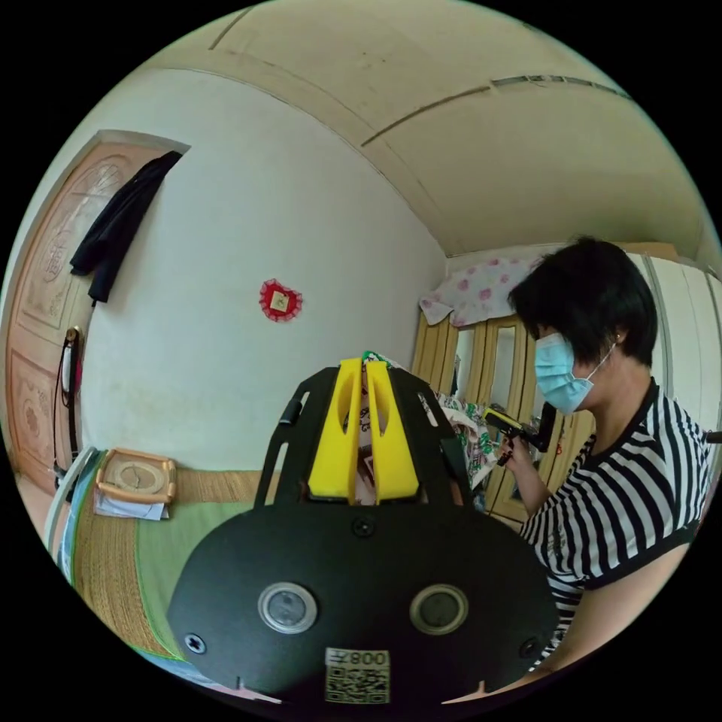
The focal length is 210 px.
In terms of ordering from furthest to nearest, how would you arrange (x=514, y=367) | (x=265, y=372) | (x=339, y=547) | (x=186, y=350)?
(x=514, y=367) > (x=265, y=372) > (x=186, y=350) > (x=339, y=547)

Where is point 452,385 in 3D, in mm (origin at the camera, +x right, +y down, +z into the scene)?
(1141, 214, 2596)

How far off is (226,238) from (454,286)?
2.781m

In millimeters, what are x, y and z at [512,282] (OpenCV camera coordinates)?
(1839, -1070, 2115)

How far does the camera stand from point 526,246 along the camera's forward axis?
2.637 metres

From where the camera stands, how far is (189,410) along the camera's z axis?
3.437 ft

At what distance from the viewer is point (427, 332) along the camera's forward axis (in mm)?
2888

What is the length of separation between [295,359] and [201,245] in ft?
3.606

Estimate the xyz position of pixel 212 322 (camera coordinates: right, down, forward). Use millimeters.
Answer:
(-985, -301, 1145)

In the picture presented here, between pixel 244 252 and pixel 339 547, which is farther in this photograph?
pixel 244 252

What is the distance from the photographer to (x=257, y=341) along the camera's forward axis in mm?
1391

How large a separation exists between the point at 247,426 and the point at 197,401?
0.400m

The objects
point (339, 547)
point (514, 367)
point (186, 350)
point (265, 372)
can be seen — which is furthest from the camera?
point (514, 367)

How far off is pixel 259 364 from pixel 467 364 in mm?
2389

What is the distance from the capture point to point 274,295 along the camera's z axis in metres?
1.453

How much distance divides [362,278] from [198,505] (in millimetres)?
2271

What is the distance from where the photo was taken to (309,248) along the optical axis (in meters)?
1.620

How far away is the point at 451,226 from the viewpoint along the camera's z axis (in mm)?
2886

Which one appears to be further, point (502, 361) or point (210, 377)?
point (502, 361)

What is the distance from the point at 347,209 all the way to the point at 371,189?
0.657 meters

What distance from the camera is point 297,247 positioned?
1539 millimetres

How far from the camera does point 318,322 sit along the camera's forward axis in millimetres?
1760
